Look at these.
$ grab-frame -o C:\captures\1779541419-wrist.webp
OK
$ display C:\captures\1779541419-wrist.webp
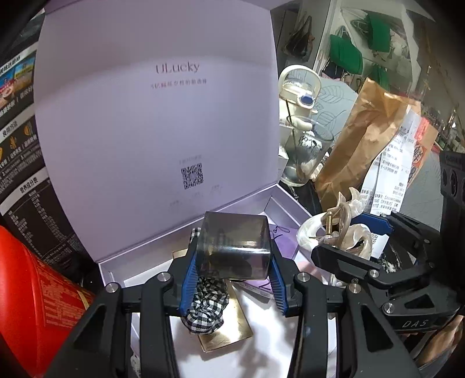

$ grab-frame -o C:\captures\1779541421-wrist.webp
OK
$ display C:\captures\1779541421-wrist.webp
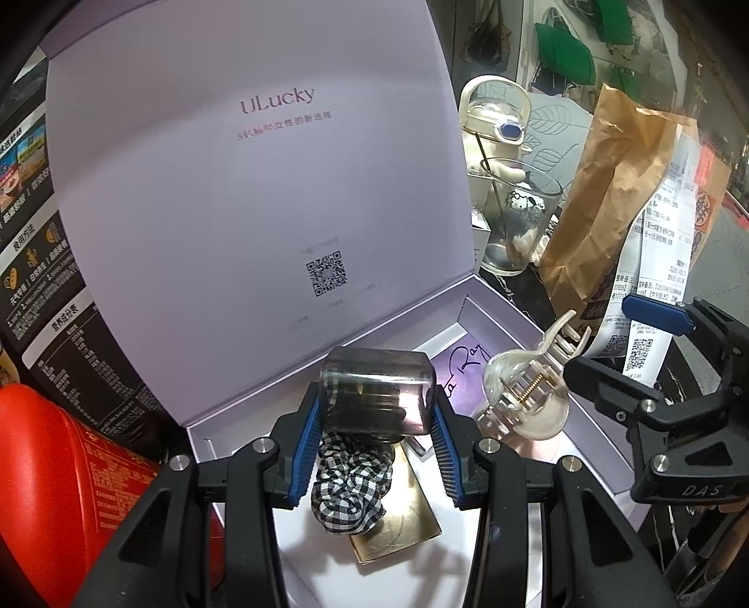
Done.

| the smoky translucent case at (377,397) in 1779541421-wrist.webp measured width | 1.5 inches |
